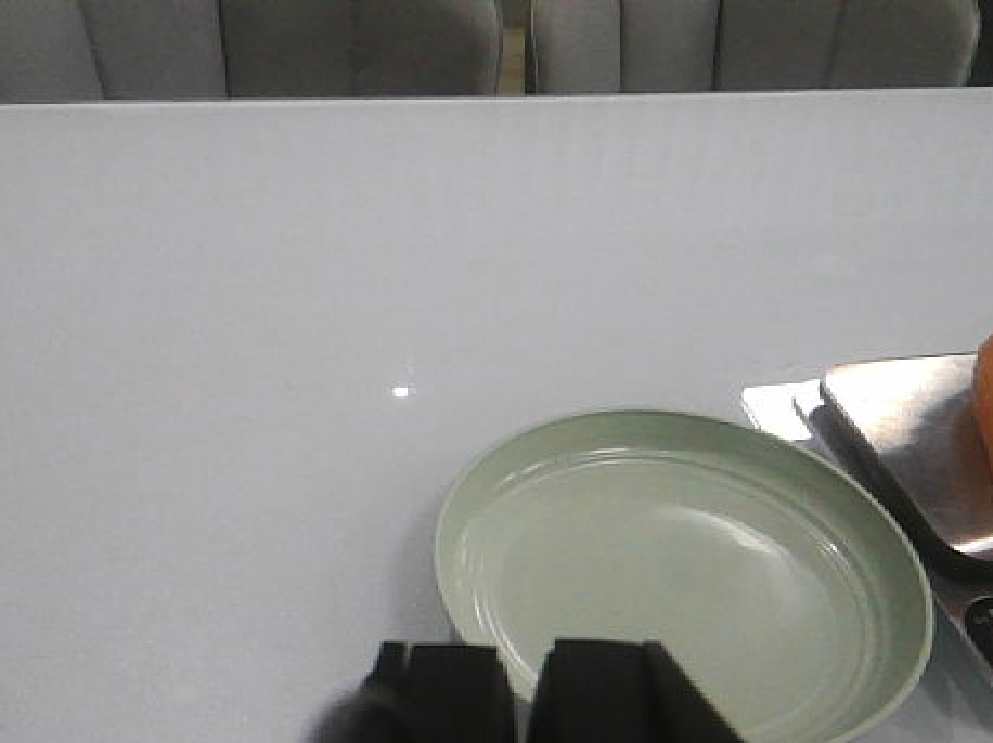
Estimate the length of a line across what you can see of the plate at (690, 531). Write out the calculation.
True span ≈ 19.6 cm
Edges: (441, 511), (930, 638)
Span in the image = √((930 - 441)² + (638 - 511)²) = 505 px
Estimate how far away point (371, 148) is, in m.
0.772
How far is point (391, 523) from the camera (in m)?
0.465
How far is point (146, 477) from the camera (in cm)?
47.6
